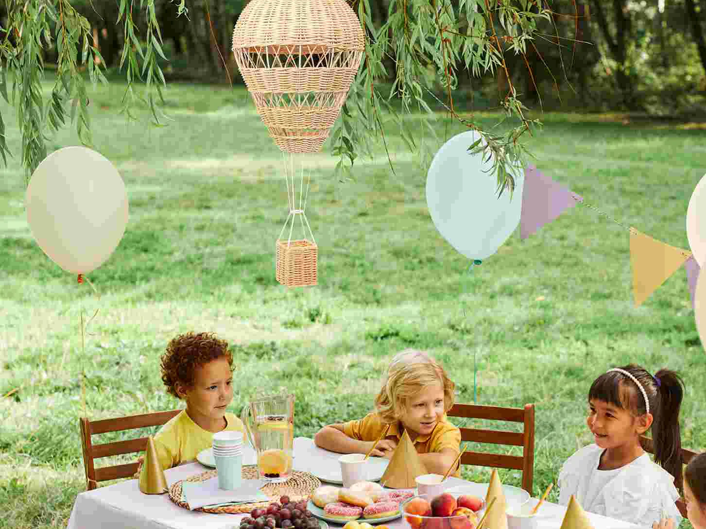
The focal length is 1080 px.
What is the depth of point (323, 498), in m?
3.244
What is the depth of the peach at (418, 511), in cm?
298.4
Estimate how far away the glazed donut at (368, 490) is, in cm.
329.1
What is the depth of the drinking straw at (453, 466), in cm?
347.1
